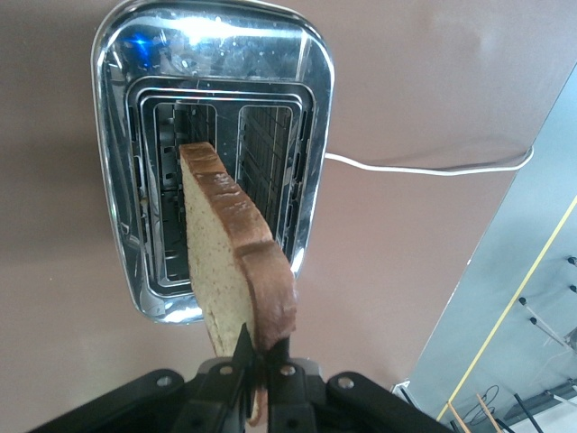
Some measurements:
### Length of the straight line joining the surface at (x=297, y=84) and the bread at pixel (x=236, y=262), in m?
~0.140 m

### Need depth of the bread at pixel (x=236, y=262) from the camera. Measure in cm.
~14.2 cm

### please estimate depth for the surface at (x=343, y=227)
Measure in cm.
~57.7 cm

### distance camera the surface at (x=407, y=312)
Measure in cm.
~79.4 cm

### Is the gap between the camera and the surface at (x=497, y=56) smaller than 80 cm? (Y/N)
Y

